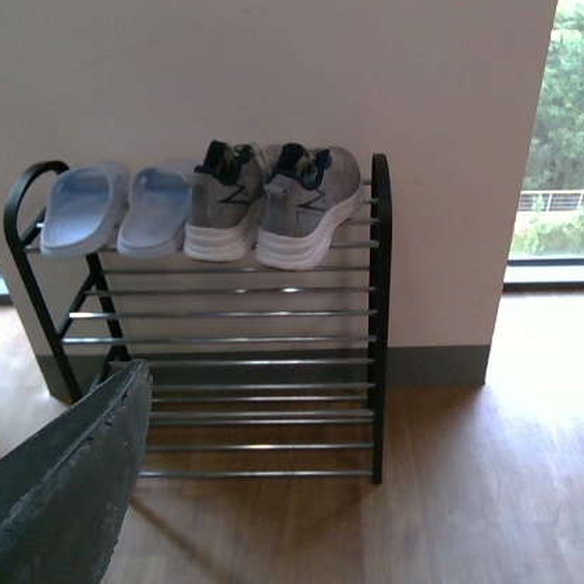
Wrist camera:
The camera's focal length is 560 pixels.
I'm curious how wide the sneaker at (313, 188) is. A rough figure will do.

11 centimeters

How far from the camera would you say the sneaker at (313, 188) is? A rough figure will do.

65 centimeters

